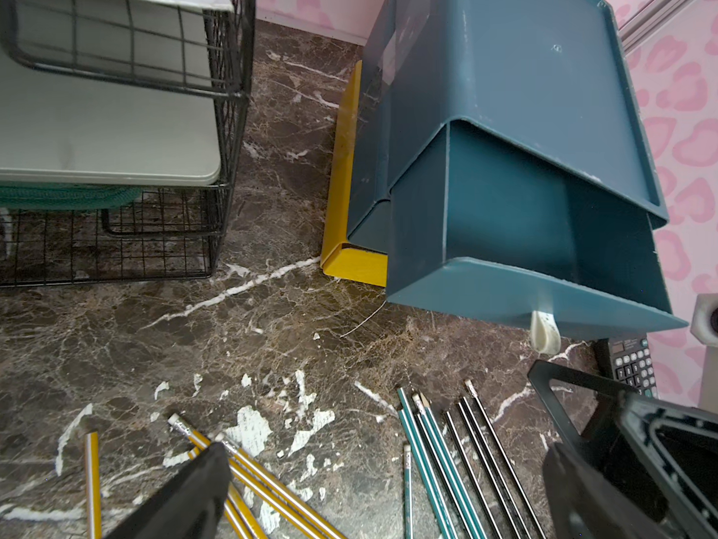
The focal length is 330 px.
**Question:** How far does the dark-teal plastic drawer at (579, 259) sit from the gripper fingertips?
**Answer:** Around 24.5 cm.

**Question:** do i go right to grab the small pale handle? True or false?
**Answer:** True.

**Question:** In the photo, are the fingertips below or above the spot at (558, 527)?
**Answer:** Above.

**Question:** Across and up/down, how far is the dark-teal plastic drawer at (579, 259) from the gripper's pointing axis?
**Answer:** Right by 16.0 cm and down by 2.3 cm.

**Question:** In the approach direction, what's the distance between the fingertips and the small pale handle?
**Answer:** Around 10.6 cm.

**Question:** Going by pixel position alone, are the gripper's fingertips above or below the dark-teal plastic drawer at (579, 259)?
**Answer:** Below.

